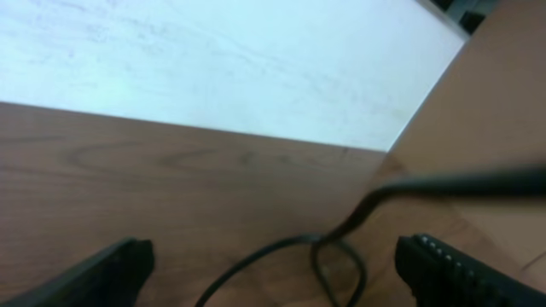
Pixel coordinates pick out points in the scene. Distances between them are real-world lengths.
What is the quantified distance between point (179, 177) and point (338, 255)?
0.24 m

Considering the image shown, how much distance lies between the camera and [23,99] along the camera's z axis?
349mm

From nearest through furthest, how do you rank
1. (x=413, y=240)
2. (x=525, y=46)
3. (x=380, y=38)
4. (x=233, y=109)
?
(x=413, y=240)
(x=233, y=109)
(x=380, y=38)
(x=525, y=46)

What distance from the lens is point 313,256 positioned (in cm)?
35.1

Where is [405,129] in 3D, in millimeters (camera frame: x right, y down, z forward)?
(382, -74, 809)

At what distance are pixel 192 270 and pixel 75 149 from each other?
20.5cm

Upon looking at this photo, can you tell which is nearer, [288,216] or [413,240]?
[413,240]

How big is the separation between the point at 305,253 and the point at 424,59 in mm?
562

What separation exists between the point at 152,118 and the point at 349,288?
378 millimetres

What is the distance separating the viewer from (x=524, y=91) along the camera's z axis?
0.61 meters

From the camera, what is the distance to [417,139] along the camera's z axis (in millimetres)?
790

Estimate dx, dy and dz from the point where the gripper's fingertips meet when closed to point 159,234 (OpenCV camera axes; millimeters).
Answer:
(-119, 49, 188)

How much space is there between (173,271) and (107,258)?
20.9 centimetres

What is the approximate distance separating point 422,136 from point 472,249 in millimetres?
322

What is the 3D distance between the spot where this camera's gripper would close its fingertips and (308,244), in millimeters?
293

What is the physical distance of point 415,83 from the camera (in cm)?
69.7

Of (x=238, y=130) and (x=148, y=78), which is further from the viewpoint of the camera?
(x=238, y=130)

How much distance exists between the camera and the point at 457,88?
715mm

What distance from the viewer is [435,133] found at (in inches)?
29.53

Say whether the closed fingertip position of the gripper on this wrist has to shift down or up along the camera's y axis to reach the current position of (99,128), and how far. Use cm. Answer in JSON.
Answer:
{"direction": "up", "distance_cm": 6.9}

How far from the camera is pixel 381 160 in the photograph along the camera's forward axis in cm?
79.0

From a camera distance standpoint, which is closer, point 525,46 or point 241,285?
point 241,285

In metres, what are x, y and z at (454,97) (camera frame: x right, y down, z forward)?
(0.470, -0.149, 0.720)

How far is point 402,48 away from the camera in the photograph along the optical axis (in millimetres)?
600

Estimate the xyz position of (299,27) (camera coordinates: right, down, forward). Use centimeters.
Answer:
(4.0, -21.2, 46.3)

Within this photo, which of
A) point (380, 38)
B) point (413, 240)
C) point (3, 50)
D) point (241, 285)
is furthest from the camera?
point (380, 38)

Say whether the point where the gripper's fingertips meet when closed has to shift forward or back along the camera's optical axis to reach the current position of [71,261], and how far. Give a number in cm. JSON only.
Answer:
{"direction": "forward", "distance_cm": 13.1}
